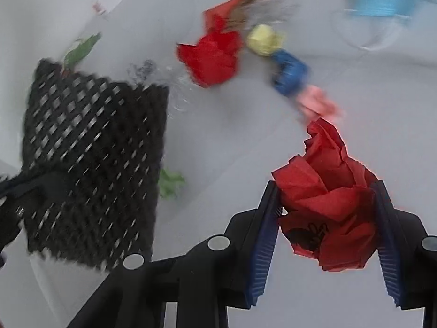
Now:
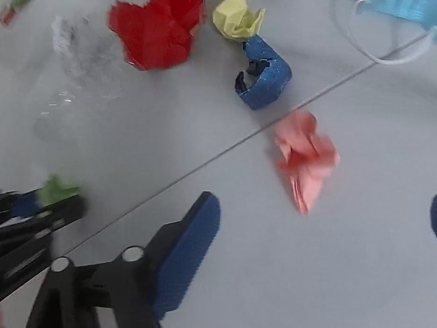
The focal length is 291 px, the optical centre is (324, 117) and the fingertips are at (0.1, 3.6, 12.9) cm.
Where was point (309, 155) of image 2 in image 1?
[324, 112]
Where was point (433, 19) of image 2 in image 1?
[398, 11]
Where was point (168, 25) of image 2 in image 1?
[217, 54]
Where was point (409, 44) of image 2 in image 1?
[386, 33]
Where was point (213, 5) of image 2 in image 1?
[247, 35]
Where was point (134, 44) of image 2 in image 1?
[196, 72]
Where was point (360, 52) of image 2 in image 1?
[353, 46]
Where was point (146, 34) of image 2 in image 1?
[203, 63]
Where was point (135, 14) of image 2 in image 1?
[190, 51]
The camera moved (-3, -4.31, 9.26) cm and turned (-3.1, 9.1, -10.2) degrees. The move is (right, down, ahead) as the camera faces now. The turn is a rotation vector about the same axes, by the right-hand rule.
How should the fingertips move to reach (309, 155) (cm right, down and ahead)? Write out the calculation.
Match in image 1: (324, 112)
Lens distortion: small
Corrected for the turn = (324, 112) rotated by (3.1, -9.1, 10.2) degrees = (280, 92)
Shift in y = 92 - 155 = -63 px
Pixels from centre = 92 - 117 = -25 px
Depth = (focal length * move down - pixels from centre * move ahead) / shift = (291 * (-4.31) - (-25) * 9.26) / (-63) = (-1254.21 - (-231.5)) / (-63) = -1022.71 / (-63) = 16.2 cm
Right of the camera = (x - centre x) * depth / focal length = (309 - 324) * 16.2 / 291 = -0.8 cm
Down from the camera = (y - centre y) * depth / focal length = (155 - 117) * 16.2 / 291 = 2.1 cm
Offset = (right, down, depth) - fingertips = (-0.8, 2.1, 16.2) - (0.1, 3.6, 12.9) = (-0.9, -1.5, 3.3) cm
Between the fingers? no
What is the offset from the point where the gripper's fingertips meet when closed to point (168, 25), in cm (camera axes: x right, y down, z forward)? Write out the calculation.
Match in image 1: (217, 54)
Lens distortion: too large to triangulate
Estimated depth: about 22.3 cm
Right of the camera: about -14.0 cm
Down from the camera: about -8.3 cm
Offset = (right, down, depth) - fingertips = (-14.0, -8.3, 22.3) - (0.1, 3.6, 12.9) = (-14.1, -11.9, 9.4) cm
Between the fingers? no
